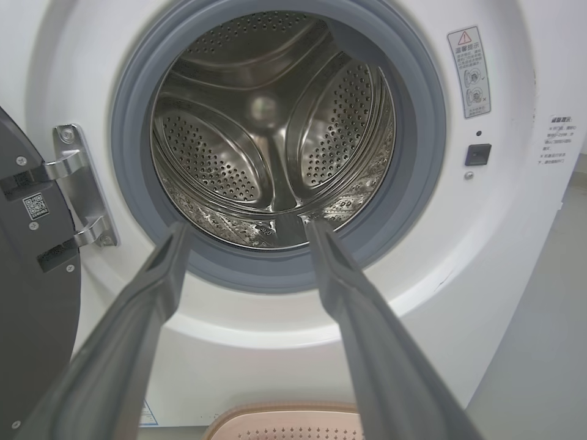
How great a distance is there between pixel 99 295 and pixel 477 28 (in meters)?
0.49

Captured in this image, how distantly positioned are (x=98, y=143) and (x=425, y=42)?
0.33 meters

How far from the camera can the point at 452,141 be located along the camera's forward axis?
0.32m

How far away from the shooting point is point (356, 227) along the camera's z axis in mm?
421

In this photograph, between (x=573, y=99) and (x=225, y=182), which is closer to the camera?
(x=573, y=99)

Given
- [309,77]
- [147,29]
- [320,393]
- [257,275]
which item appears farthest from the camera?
[309,77]

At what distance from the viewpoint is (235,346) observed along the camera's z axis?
0.41 m

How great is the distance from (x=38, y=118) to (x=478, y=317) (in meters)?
0.56

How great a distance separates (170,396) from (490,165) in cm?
54.5

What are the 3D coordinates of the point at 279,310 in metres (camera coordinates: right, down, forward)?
(-0.020, 0.124, 0.416)

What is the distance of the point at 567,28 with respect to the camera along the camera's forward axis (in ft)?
0.86

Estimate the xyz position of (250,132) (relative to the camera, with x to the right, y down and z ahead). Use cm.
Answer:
(-9.8, -19.9, 67.1)

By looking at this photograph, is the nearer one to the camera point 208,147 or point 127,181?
point 127,181

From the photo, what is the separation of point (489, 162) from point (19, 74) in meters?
0.46

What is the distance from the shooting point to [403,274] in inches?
15.94

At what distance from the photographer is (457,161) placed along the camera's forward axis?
1.097 feet

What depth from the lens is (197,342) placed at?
1.326ft

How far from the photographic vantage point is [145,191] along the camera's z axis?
0.31 metres

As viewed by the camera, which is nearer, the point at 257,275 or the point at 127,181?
the point at 127,181

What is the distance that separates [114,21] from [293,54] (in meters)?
0.43

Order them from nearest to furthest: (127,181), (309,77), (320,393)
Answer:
(127,181)
(320,393)
(309,77)

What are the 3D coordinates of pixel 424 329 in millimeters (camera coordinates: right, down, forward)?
(174, 148, 429)

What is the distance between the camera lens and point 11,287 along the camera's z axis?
229mm
